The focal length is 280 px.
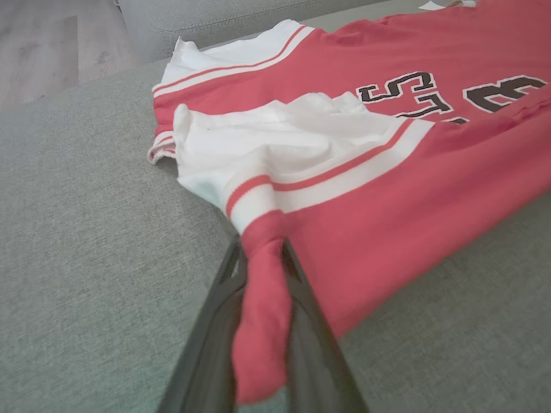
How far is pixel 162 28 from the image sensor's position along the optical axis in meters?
0.49

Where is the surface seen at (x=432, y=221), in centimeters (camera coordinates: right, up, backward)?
(7.2, -0.7, -13.1)

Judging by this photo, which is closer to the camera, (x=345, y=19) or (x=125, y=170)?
(x=125, y=170)

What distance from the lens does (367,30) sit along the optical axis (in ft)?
0.87

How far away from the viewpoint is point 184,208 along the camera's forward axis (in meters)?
0.15

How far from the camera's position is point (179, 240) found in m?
0.14

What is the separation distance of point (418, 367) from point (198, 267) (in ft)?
0.34

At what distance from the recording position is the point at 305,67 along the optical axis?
232 millimetres

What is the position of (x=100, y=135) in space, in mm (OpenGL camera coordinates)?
(-132, 54, -204)

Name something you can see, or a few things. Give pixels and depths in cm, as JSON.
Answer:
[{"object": "sofa", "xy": [63, 258], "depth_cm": 13.8}]

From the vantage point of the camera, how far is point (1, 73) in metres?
1.19

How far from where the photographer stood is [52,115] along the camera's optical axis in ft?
0.78

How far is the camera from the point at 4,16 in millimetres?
1828

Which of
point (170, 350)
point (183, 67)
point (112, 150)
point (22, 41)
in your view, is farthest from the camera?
point (22, 41)

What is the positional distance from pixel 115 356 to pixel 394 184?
15.0cm

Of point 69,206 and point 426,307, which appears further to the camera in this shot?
point 69,206

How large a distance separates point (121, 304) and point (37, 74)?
155.1cm

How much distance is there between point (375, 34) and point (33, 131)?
0.31 m
